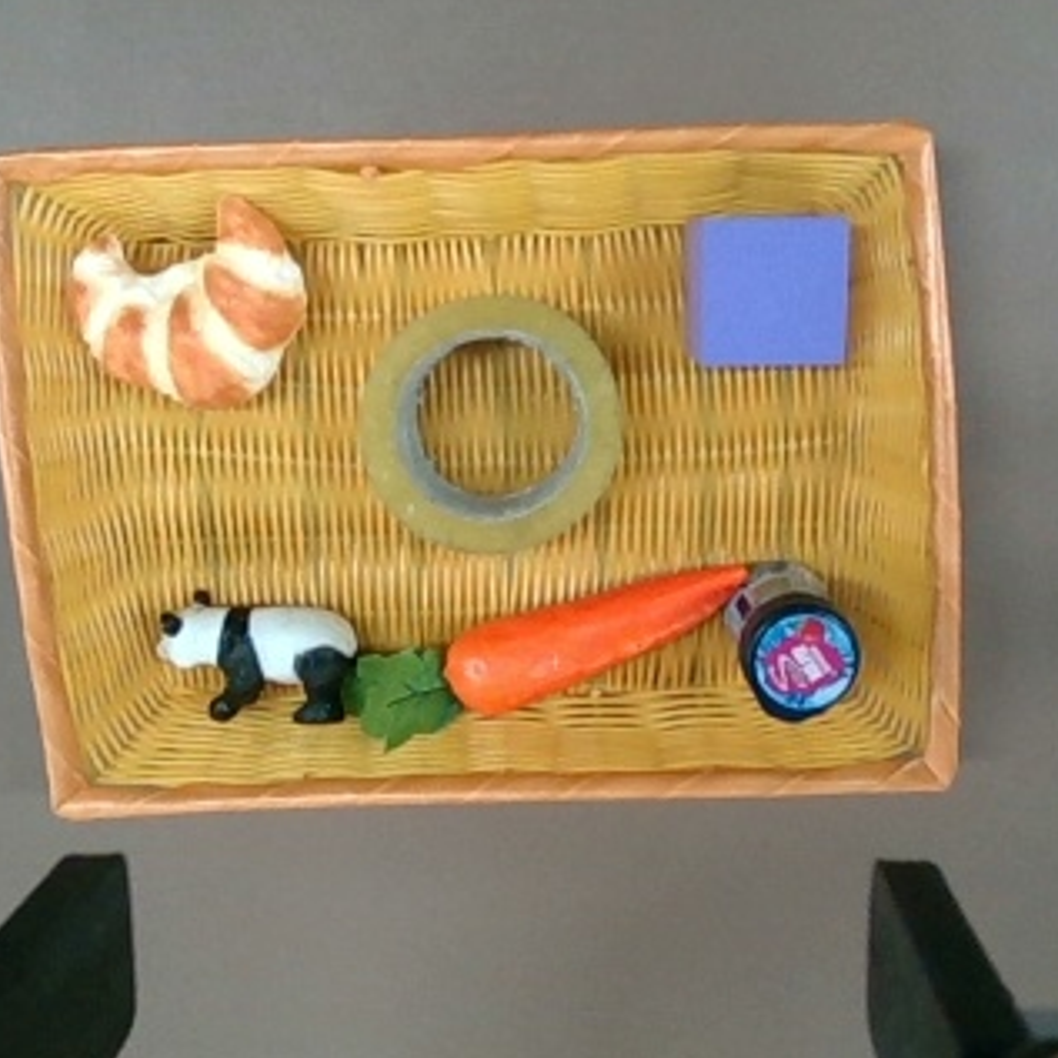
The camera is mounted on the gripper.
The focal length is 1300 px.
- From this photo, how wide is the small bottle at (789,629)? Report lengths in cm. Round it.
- The real-world width of the small bottle at (789,629) is close to 4 cm.
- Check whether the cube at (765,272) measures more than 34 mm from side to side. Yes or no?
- yes
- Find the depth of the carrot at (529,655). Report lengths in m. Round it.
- The carrot at (529,655) sits 0.58 m from the camera.
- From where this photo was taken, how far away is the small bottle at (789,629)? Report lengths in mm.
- In camera coordinates, the small bottle at (789,629) has a depth of 526 mm.
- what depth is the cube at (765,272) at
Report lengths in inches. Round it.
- The range from the camera to the cube at (765,272) is 21 in.
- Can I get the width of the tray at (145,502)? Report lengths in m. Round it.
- The tray at (145,502) measures 0.28 m across.
